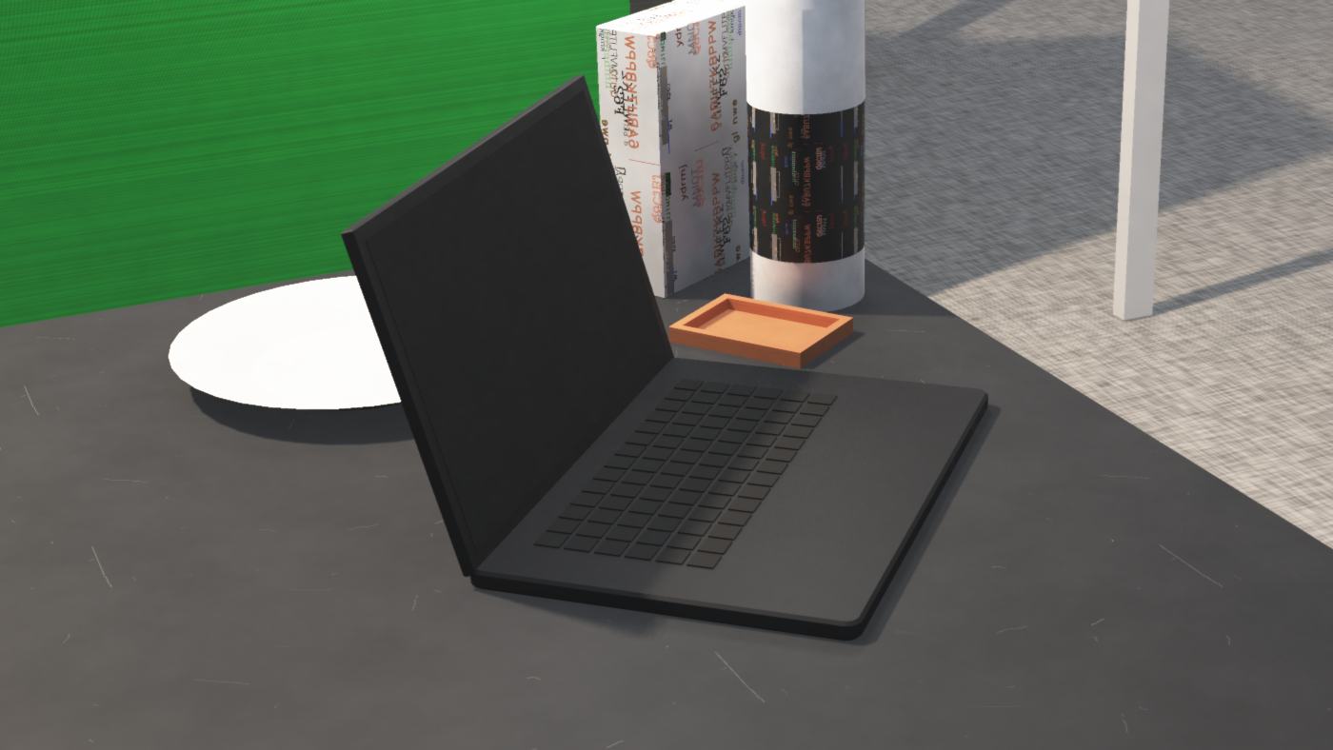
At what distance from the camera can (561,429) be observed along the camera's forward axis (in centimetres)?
139.4

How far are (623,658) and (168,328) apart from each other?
635 millimetres

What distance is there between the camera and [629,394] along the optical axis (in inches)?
58.80

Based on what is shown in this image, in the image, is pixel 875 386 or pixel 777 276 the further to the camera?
pixel 777 276

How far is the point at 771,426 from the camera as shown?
1.445 meters

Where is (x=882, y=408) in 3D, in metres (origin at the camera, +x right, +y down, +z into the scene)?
(0.143, 0.022, 1.469)

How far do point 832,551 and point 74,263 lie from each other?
103.8cm

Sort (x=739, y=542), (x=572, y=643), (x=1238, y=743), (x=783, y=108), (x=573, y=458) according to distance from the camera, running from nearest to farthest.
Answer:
(x=1238, y=743), (x=572, y=643), (x=739, y=542), (x=573, y=458), (x=783, y=108)

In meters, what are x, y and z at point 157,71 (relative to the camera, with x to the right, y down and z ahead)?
(-0.468, -0.279, 2.033)

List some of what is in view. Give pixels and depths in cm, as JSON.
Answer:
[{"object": "box", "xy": [680, 134], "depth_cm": 168.4}]

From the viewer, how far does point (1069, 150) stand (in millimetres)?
4276

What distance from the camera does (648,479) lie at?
1376 millimetres

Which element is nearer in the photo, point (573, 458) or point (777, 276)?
point (573, 458)

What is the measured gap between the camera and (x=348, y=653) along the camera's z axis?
1211 millimetres

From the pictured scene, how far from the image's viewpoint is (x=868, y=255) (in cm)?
374.9

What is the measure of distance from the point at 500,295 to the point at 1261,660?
495mm

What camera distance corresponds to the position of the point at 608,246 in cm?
150.1

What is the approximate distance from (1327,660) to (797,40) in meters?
0.632
